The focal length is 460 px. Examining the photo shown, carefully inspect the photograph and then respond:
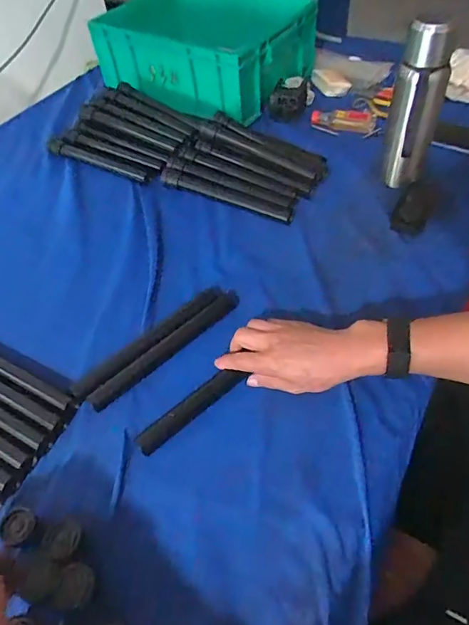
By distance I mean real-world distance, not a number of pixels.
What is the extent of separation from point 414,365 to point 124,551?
13.38 inches

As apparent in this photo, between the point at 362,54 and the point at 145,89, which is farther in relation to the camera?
the point at 362,54

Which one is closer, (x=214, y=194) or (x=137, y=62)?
(x=214, y=194)

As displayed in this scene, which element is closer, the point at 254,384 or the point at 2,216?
the point at 254,384

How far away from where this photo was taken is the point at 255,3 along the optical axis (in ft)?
3.66

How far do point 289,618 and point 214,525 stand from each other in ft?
0.34

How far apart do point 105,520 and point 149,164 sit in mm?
651

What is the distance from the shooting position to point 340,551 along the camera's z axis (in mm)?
443

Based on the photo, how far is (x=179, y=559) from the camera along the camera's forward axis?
441mm

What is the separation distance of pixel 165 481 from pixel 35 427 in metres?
0.17

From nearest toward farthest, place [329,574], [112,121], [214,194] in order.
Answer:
[329,574] < [214,194] < [112,121]

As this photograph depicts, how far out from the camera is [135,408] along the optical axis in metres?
0.55

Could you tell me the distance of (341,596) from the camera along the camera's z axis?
42.3 cm

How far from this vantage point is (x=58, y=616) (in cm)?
39.7

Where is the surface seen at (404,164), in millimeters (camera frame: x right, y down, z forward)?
(281, -246, 767)

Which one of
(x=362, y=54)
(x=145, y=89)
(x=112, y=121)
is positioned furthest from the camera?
(x=362, y=54)

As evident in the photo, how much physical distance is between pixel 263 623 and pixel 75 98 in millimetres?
1089

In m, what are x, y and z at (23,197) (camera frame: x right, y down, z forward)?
(-0.374, -0.204, 0.820)

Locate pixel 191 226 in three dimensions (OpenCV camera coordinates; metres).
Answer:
(-0.077, -0.154, 0.822)

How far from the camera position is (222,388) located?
55.4cm

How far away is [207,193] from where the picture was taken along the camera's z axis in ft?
2.68

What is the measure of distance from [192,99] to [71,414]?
73.8 cm

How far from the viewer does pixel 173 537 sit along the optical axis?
0.45m
